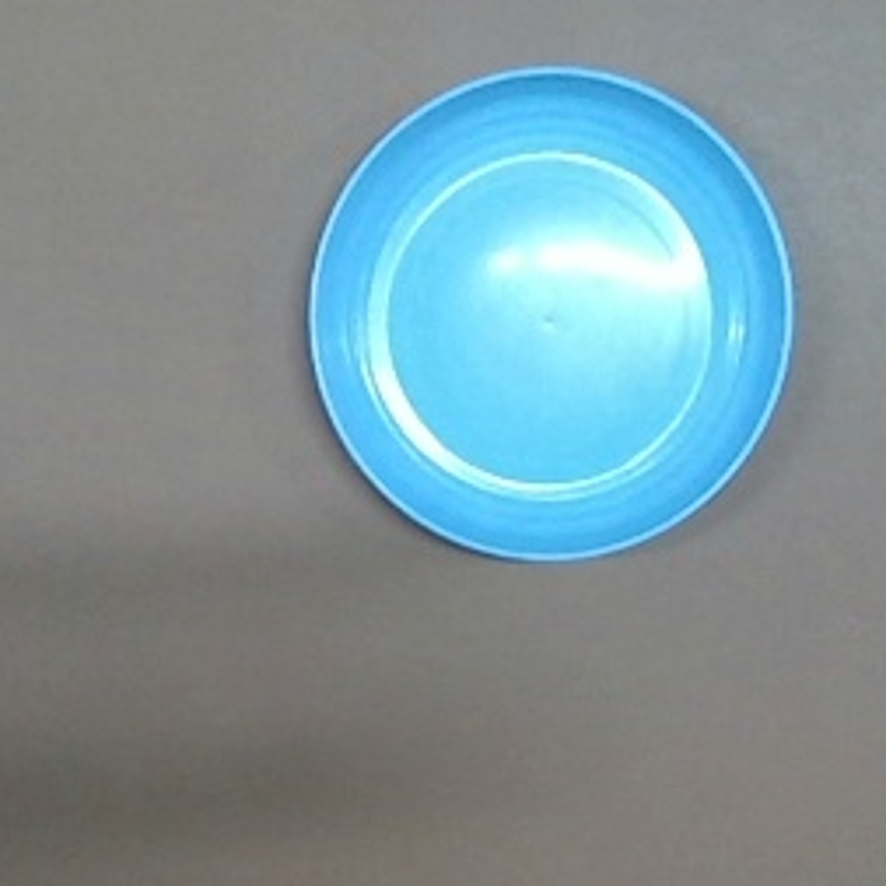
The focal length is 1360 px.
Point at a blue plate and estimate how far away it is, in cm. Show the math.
Position in the image: (555, 278)
Edge pixels: (551, 71), (551, 558)
Apparent size = 558 - 71 = 487 px
Actual size ~ 19.6 cm
Distance from the camera = focal length * actual size / apparent size = 1360 * 19.6 / 487 = 54.7 cm
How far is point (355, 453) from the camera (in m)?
0.56
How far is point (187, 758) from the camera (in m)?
0.62
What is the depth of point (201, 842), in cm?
62.5
